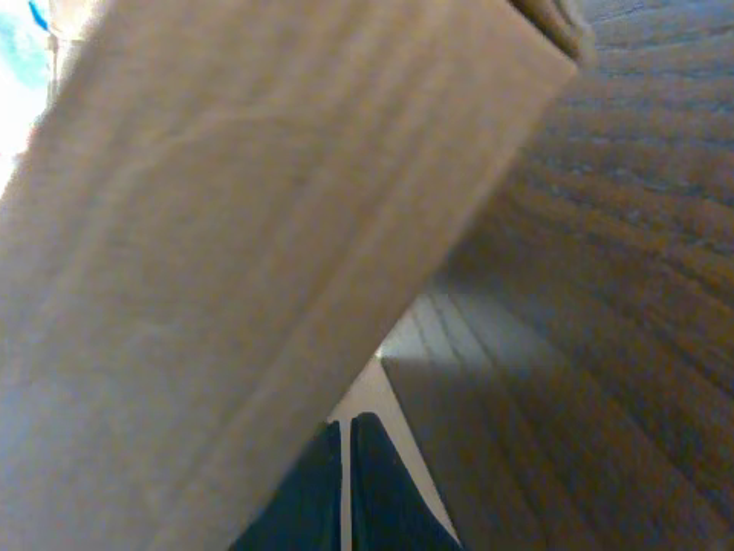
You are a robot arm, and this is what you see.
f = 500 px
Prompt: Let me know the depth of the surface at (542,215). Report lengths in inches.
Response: About 4.9 inches from the camera.

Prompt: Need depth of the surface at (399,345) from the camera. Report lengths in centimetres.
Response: Estimated at 23.5 centimetres.

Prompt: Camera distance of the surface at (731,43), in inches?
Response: It's 3.0 inches away.

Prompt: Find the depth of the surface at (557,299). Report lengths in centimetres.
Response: Around 11.6 centimetres.

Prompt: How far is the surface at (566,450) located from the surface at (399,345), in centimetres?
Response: 13.1 centimetres

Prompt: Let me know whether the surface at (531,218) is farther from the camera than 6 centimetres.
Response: yes

